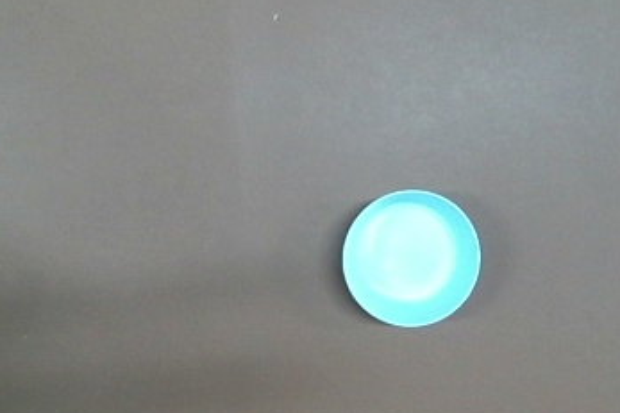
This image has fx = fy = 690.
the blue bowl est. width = 122mm.
